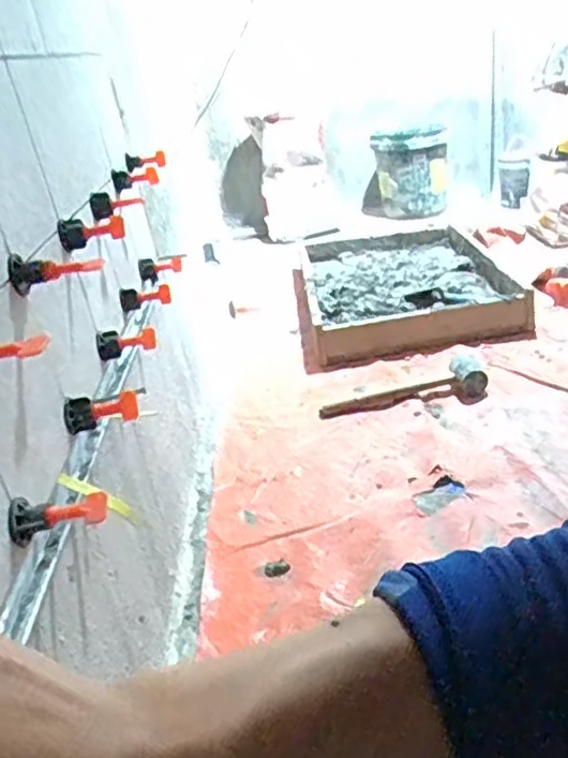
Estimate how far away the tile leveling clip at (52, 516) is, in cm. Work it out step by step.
Edge pixels: (7, 522), (107, 515)
Physical size ≈ 6.8 cm
Size in the image = √((107 - 7)² + (522 - 515)²) = 100 px
Focal length ≈ 680 px
Depth = focal length · physical size / size in the image = 680 · 6.8 / 100 = 46.2 cm
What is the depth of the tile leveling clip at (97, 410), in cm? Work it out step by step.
Edge pixels: (63, 417), (139, 407)
Physical size ≈ 6.7 cm
Size in the image = √((139 - 63)² + (417 - 407)²) = 77 px
Depth = focal length · physical size / size in the image = 680 · 6.7 / 77 = 59.2 cm
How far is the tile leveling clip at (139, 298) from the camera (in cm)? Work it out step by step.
Edge pixels: (119, 301), (170, 292)
Physical size ≈ 6.6 cm
Size in the image = √((170 - 119)² + (301 - 292)²) = 52 px
Depth = focal length · physical size / size in the image = 680 · 6.6 / 52 = 86.3 cm
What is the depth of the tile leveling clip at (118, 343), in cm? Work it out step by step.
Edge pixels: (96, 348), (156, 336)
Physical size ≈ 6.6 cm
Size in the image = √((156 - 96)² + (348 - 336)²) = 61 px
Depth = focal length · physical size / size in the image = 680 · 6.6 / 61 = 73.6 cm
